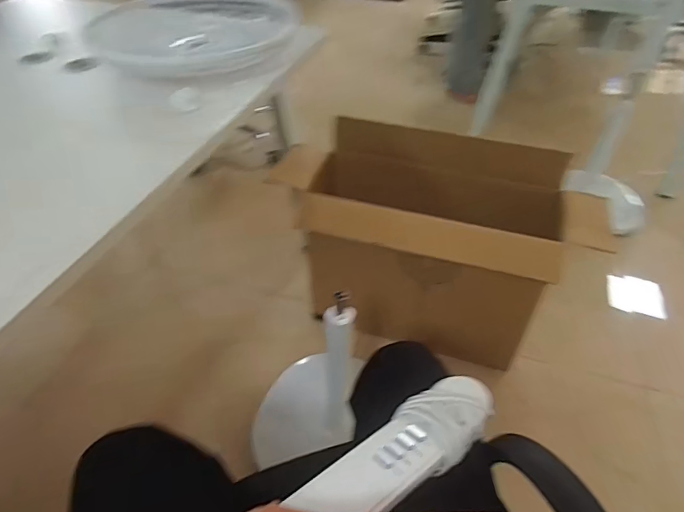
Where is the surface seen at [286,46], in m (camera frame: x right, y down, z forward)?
(-0.129, -0.487, 1.074)

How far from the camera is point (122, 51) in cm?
103.3

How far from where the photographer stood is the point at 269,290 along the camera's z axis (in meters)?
1.71

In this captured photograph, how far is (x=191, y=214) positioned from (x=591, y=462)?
6.043 feet

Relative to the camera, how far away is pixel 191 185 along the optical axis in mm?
2084

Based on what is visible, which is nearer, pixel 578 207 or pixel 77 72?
pixel 77 72

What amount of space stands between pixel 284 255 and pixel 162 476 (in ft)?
3.45

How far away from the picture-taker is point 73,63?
3.252 ft

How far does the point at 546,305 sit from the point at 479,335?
590 millimetres

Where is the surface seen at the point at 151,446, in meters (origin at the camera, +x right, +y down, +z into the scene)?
(-0.286, 0.286, 0.688)

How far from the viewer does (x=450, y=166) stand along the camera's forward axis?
131.0 cm

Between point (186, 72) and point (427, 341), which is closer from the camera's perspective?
point (186, 72)

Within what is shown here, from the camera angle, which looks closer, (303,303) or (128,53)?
(128,53)

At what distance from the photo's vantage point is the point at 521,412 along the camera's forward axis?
1.45m

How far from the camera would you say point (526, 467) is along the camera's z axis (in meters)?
0.58

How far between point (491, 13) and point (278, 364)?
1874 millimetres

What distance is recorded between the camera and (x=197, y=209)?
212.0 cm

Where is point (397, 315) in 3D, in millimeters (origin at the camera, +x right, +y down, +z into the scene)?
(162, 174, 1336)

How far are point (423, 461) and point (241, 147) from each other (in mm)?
1915

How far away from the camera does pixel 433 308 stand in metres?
1.26

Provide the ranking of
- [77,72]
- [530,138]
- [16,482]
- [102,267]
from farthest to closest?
[530,138] → [102,267] → [16,482] → [77,72]

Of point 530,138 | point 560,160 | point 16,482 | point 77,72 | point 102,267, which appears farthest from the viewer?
point 530,138

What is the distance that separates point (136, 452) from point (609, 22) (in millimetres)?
2016
